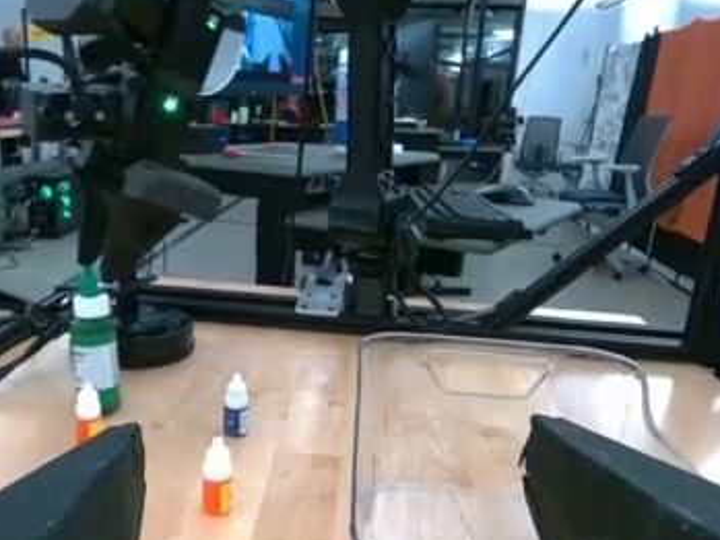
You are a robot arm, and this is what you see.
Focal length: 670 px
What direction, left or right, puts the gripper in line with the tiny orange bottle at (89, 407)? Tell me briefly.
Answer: Left.
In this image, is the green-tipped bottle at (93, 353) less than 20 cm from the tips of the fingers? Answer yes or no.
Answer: No
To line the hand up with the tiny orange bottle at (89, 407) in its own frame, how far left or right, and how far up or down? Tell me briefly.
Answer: Go 13.8 cm to the left and 16.4 cm down.
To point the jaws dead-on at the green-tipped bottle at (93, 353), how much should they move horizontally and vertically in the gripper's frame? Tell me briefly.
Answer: Move 14.5 cm to the left and 14.4 cm down.
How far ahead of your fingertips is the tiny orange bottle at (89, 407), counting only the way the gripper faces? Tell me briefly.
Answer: 32.8 cm more.
